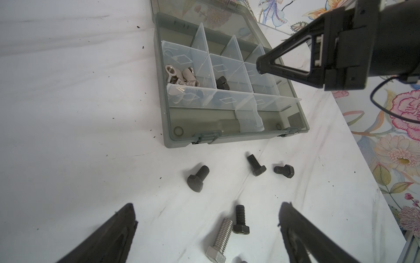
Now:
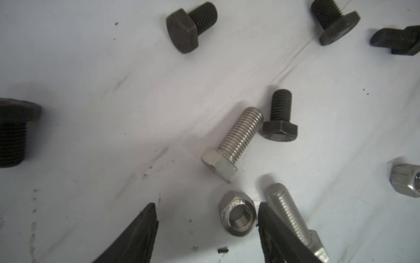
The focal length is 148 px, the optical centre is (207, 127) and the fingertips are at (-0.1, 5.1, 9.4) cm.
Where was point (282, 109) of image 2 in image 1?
[241, 217]
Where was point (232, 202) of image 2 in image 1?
out of view
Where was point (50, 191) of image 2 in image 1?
out of view
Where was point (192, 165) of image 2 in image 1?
[199, 258]
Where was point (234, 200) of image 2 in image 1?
out of view
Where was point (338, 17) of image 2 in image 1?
[259, 167]
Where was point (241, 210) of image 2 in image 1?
out of view
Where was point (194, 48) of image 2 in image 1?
[201, 189]
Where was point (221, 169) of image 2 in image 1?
[218, 260]
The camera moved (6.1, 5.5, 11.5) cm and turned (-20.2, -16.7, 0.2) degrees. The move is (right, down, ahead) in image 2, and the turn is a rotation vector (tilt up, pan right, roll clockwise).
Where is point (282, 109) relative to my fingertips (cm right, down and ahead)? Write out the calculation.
In image 1: (241, 217)
Lens distortion: small, but non-square pixels can throw off triangulation
Estimated depth ≈ 10.4 cm
Right of the camera = (x - centre x) * depth / focal length = (282 - 207) * 10.4 / 148 = 5.3 cm
Down from the camera = (y - centre y) * depth / focal length = (109 - 127) * 10.4 / 148 = -1.3 cm
Offset = (right, down, depth) - fingertips = (5.3, -1.3, 10.4) - (-0.1, 5.1, 9.4) = (5.4, -6.4, 1.0) cm
Between the fingers? no
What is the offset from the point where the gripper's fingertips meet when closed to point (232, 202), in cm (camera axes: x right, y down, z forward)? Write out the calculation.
In image 1: out of view, so can't triangulate
Estimated depth ≈ 9.9 cm
Right of the camera ≈ 1.7 cm
Down from the camera ≈ 4.7 cm
Offset = (right, down, depth) - fingertips = (1.7, 4.7, 9.9) - (-0.1, 5.1, 9.4) = (1.8, -0.4, 0.5) cm
Between the fingers? maybe
